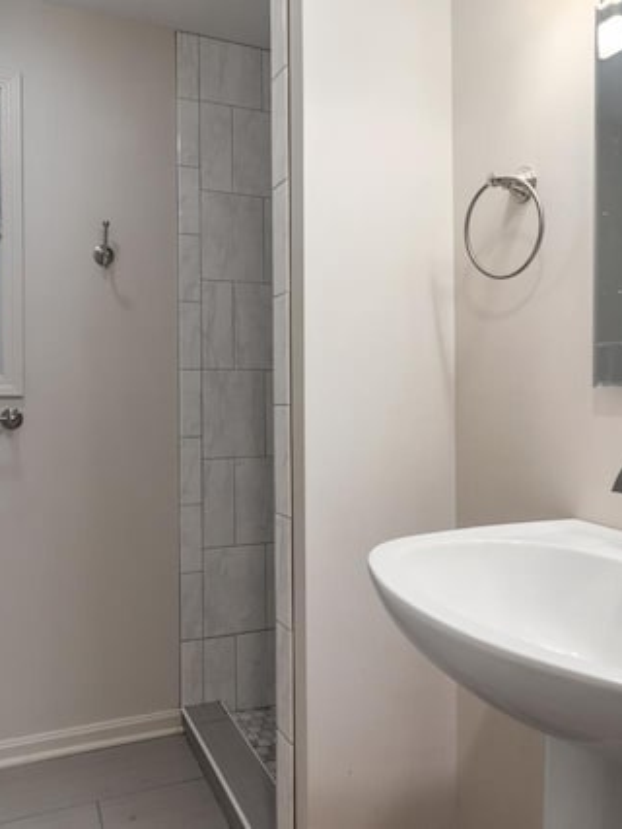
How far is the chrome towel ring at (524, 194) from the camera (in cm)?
109.9
